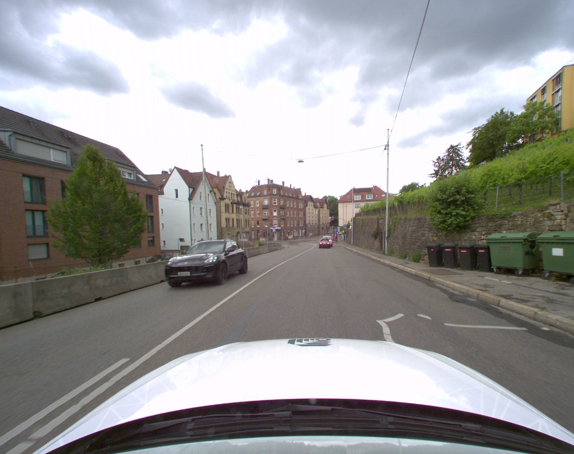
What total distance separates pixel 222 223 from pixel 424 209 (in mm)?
49861

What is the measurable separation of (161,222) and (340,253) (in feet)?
115

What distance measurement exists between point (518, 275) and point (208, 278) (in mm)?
10669

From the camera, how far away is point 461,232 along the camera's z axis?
11331 millimetres

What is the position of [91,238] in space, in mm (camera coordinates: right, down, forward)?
(-9431, 567, 13539)

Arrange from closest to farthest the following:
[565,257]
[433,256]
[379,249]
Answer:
1. [565,257]
2. [433,256]
3. [379,249]

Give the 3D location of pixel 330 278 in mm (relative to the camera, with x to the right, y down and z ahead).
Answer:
(1647, 1924, 9729)

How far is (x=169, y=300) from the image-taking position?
732 cm

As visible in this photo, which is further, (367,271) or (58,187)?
(58,187)

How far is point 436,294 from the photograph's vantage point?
7.08m

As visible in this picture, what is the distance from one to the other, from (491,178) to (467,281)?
22.9ft

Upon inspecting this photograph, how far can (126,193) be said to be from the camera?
15869mm

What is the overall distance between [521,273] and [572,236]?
75.0 inches

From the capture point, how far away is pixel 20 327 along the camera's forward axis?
573cm

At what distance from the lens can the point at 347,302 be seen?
624 centimetres

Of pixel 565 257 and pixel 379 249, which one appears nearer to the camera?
pixel 565 257

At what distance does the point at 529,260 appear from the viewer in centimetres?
805

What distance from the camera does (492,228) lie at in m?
10.1

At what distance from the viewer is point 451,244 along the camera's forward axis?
35.7 feet

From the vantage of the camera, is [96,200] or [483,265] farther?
[96,200]

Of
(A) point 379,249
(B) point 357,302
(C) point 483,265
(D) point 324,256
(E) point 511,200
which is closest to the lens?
(B) point 357,302

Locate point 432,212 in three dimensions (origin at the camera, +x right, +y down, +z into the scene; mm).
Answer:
(7352, -720, 12766)

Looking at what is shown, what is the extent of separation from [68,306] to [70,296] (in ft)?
1.01
